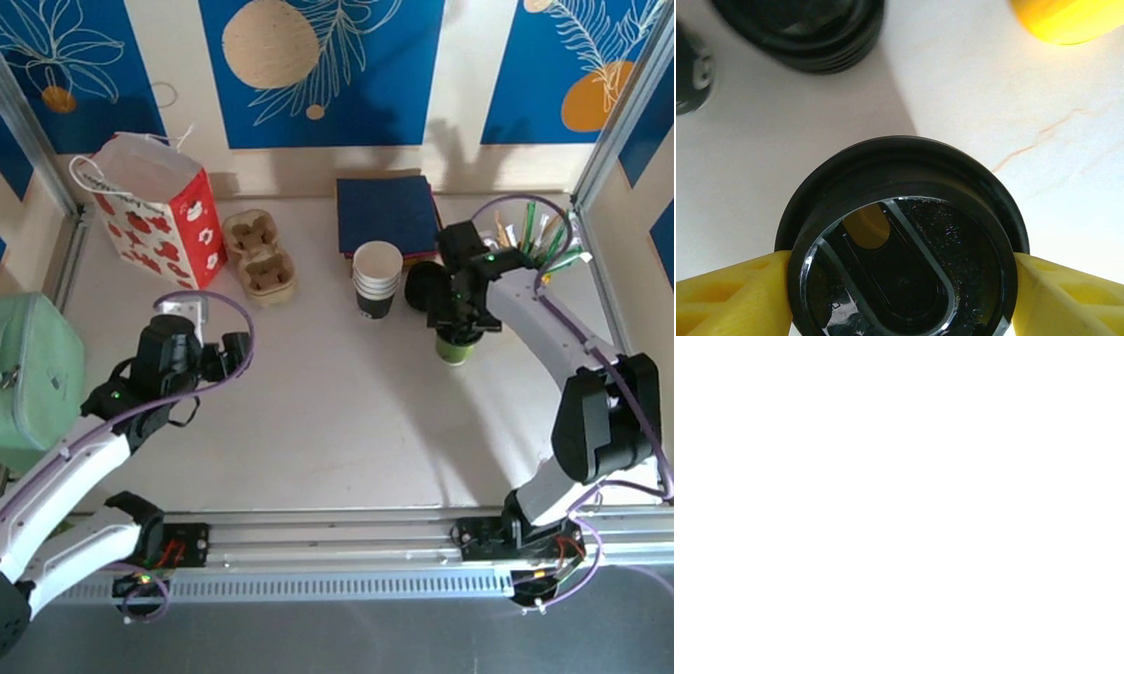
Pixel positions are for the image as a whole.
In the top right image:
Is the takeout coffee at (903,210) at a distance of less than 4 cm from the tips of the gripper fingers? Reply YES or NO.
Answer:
YES.
